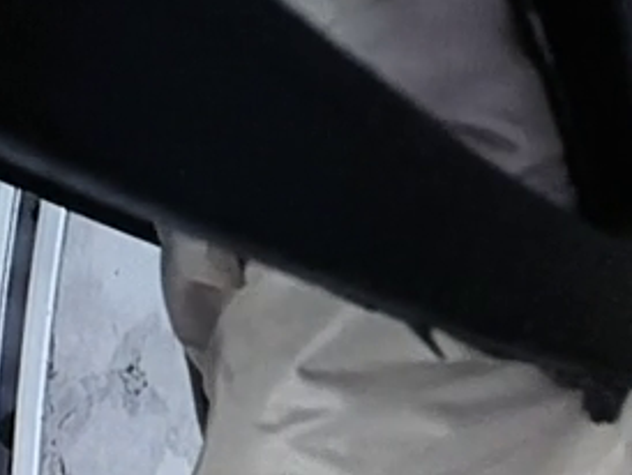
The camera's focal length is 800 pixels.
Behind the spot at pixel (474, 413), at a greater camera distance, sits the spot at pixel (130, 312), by 85 millimeters.
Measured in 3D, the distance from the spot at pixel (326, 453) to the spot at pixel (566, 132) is 35 millimeters.
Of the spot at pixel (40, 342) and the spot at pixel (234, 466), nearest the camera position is the spot at pixel (234, 466).
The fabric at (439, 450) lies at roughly 69 millimeters from the camera.
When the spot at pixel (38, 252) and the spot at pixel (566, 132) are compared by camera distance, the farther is the spot at pixel (38, 252).
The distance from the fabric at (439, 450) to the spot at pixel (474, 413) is 5 millimeters.
